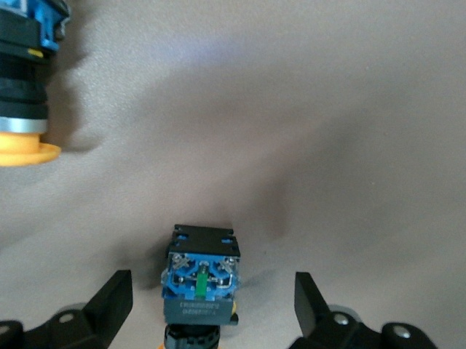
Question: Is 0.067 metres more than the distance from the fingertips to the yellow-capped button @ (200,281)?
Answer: Yes.

